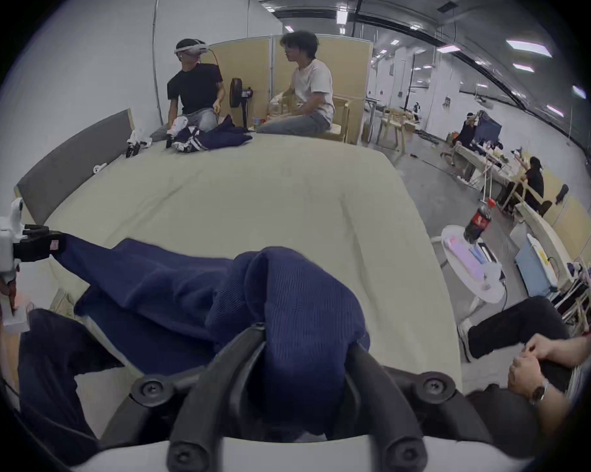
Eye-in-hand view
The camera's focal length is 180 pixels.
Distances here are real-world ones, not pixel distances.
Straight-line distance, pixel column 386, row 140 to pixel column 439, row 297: 3.46 m.
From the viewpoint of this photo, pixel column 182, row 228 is 0.38 m away.
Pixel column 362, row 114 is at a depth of 1.57 m.
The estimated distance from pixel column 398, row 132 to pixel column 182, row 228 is 3.67 m.
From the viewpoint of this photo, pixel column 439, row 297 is 0.28 m away.
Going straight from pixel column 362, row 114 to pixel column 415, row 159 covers 1.61 m.
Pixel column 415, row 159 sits 2.50 m from the camera.
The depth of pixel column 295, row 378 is 0.06 m.
